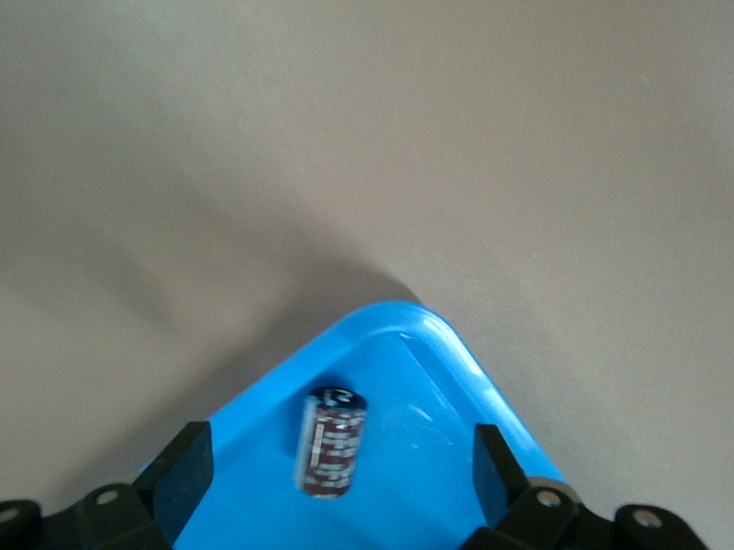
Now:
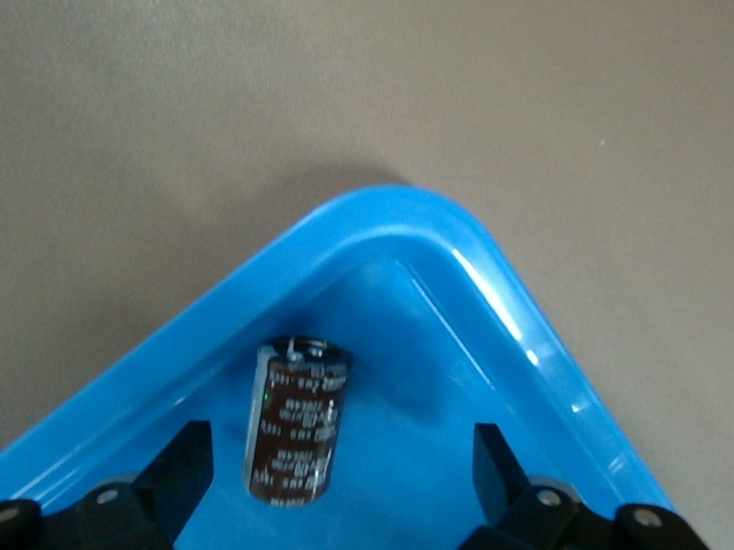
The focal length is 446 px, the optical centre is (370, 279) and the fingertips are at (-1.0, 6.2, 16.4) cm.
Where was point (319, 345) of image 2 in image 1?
[347, 394]
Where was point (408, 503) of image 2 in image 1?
[408, 500]
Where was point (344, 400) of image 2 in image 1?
[363, 432]
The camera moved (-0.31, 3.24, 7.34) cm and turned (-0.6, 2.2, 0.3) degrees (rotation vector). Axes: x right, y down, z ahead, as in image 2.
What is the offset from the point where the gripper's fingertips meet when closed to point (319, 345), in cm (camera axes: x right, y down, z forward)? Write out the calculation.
Match in image 1: (347, 394)
Lens distortion: small
Corrected for the turn = (347, 394) rotated by (0.6, -2.2, -0.3) degrees = (330, 389)
Disparity in y = 389 - 345 = 44 px
Pixels from centre = 389 - 279 = 110 px
Depth = (focal length * move down - pixels from centre * move ahead) / disparity = (446 * 3.24 - 110 * 7.34) / 44 = (1445.04 - 807.4) / 44 = 637.64 / 44 = 14.5 cm
Right of the camera = (x - centre x) * depth / focal length = (319 - 370) * 14.5 / 446 = -1.7 cm
Down from the camera = (y - centre y) * depth / focal length = (345 - 279) * 14.5 / 446 = 2.1 cm
From the fingertips = (right, down, depth) - fingertips = (-1.7, 2.1, 14.5) - (-1.0, 6.2, 16.4) = (-0.7, -4.1, -1.9) cm
Between the fingers? no
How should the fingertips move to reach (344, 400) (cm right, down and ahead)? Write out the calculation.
Match in image 1: (363, 432)
Lens distortion: small
Corrected for the turn = (363, 432) rotated by (0.6, -2.2, -0.3) degrees = (347, 427)
Disparity in y = 427 - 400 = 27 px
Pixels from centre = 427 - 279 = 148 px
Depth = (focal length * move down - pixels from centre * move ahead) / disparity = (446 * 3.24 - 148 * 7.34) / 27 = (1445.04 - 1086.32) / 27 = 358.72 / 27 = 13.3 cm
Right of the camera = (x - centre x) * depth / focal length = (344 - 370) * 13.3 / 446 = -0.8 cm
Down from the camera = (y - centre y) * depth / focal length = (400 - 279) * 13.3 / 446 = 3.6 cm
From the fingertips = (right, down, depth) - fingertips = (-0.8, 3.6, 13.3) - (-1.0, 6.2, 16.4) = (0.2, -2.6, -3.1) cm
Between the fingers? no
